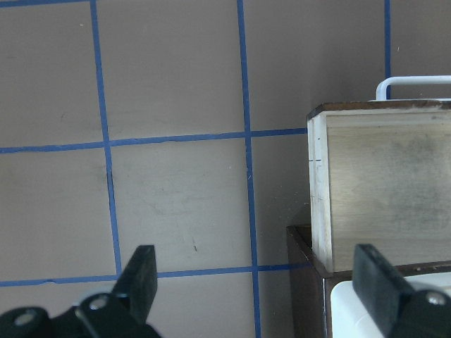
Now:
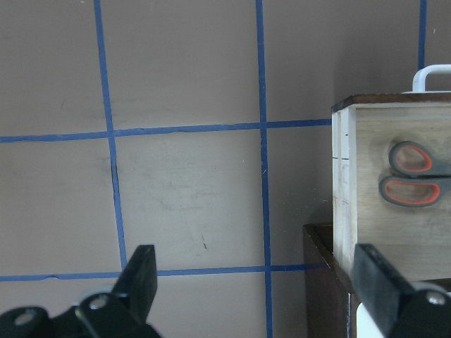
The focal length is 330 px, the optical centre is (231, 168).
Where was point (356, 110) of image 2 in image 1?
[327, 116]
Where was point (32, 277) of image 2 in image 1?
[30, 282]
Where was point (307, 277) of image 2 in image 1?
[292, 276]
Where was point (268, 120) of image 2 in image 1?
[251, 129]
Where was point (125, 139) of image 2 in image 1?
[119, 149]
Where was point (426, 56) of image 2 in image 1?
[392, 70]
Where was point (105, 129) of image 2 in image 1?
[101, 140]
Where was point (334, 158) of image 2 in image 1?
[310, 160]
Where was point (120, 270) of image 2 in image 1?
[114, 273]
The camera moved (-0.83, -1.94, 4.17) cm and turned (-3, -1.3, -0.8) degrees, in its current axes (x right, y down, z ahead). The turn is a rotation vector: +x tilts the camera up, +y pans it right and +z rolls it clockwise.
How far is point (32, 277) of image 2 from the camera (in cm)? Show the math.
Same point in image 1: (30, 282)
Lens distortion: small
Corrected for the turn = (30, 282) rotated by (3, 1.3, 0.8) degrees = (42, 259)
Shift in y = 259 − 277 = -18 px
Pixels from centre = 259 − 168 = 91 px
Depth = (focal length × move down − pixels from centre × move ahead) ÷ shift = (330 × (-1.94) − 91 × 4.17) ÷ (-18) = (-640.2 − 379.47) ÷ (-18) = -1019.67 ÷ (-18) = 56.6 cm
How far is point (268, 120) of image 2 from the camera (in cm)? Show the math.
Same point in image 1: (251, 129)
Lens distortion: small
Corrected for the turn = (251, 129) rotated by (3, 1.3, 0.8) degrees = (259, 112)
Shift in x = 259 − 268 = -9 px, too small to triangulate
Depth by eye ≈ 51.2 cm
